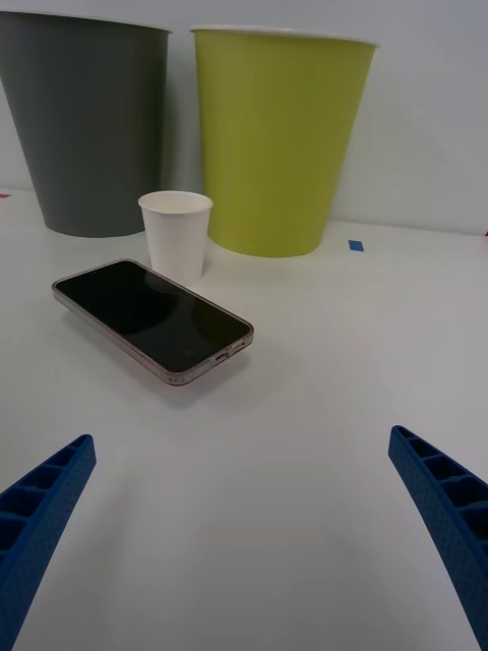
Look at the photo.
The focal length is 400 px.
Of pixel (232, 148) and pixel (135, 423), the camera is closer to pixel (135, 423).
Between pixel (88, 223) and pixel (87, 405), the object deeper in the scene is pixel (88, 223).
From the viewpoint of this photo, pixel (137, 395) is 28.0 cm away.
